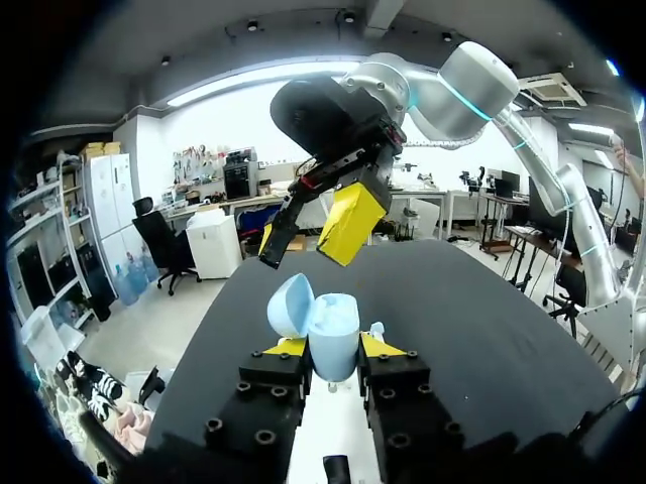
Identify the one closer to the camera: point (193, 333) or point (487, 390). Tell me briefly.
Point (487, 390), it seems.
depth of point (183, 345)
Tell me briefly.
Around 1.20 metres.
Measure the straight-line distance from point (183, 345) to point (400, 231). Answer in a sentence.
The distance is about 2.79 metres.
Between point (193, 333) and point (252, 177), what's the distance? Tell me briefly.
~1.93 metres
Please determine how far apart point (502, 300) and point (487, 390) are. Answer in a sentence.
That's roughly 0.24 metres.
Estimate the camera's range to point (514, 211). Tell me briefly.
Estimated at 2.89 metres.
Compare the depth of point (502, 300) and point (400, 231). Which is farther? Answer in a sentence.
Point (400, 231) is more distant.
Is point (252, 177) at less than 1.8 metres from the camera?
no
